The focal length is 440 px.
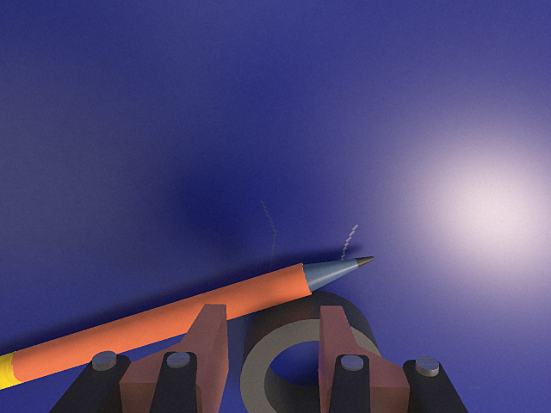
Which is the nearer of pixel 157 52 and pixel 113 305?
pixel 157 52

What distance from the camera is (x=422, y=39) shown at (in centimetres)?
13.0

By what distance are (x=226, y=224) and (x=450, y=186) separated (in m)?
0.075

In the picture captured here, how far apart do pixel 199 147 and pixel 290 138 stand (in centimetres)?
2.9

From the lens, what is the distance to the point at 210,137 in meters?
0.138

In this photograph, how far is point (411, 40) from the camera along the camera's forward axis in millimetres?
130

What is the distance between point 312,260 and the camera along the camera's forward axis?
0.491ft

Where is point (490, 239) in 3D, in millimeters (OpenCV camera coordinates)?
(73, 11, 148)

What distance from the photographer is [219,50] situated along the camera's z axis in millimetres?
131

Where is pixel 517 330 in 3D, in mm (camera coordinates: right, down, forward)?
(89, 46, 158)

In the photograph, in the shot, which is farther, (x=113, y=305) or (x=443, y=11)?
(x=113, y=305)

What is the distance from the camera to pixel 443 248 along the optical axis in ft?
0.487

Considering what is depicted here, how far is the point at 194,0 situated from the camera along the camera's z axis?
0.127m

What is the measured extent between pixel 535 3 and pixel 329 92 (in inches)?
2.57

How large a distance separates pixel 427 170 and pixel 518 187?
0.032 meters

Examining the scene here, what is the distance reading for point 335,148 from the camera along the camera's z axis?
5.47 inches
